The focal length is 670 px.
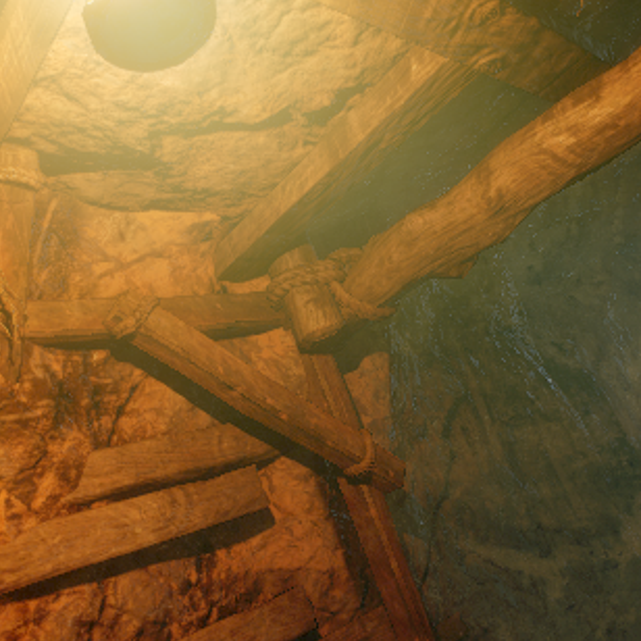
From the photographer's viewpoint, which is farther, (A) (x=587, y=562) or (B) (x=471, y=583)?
(A) (x=587, y=562)

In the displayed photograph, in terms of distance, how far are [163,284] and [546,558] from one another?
14.2 feet

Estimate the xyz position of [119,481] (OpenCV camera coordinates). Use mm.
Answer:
(-977, 797, 3198)

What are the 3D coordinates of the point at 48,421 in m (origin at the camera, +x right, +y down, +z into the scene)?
(-1.23, 0.47, 3.00)

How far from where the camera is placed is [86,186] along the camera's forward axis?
3.31 m

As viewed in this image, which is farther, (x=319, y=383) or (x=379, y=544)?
(x=319, y=383)

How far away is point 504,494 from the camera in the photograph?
577 cm

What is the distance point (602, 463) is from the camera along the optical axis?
6.90 m

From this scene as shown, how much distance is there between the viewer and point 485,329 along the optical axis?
6.37m

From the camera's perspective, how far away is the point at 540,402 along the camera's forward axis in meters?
6.60

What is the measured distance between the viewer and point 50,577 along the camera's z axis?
2809mm

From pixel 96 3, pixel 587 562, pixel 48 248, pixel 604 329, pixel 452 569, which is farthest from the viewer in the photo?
pixel 604 329

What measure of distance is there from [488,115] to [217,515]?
2.91m

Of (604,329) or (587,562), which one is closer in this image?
(587,562)

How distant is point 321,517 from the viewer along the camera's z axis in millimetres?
4043

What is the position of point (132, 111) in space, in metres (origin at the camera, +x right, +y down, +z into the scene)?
(-0.79, -0.87, 2.90)

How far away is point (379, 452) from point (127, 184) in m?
2.01

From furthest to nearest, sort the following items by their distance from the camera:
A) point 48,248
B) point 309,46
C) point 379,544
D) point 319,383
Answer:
1. point 319,383
2. point 379,544
3. point 48,248
4. point 309,46

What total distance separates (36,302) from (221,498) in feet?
4.47

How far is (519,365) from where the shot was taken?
6605mm

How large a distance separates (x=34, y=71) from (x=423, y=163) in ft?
9.20

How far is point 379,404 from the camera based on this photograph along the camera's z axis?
4776 mm

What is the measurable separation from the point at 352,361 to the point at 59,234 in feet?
7.30
